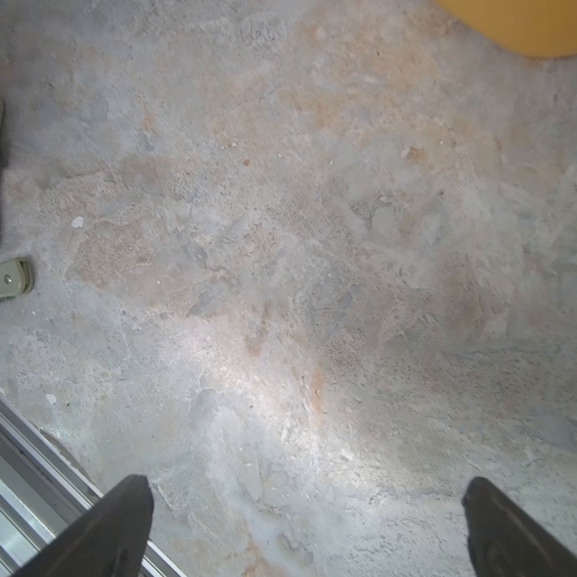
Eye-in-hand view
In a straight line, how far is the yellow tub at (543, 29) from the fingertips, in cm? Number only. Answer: 17.6
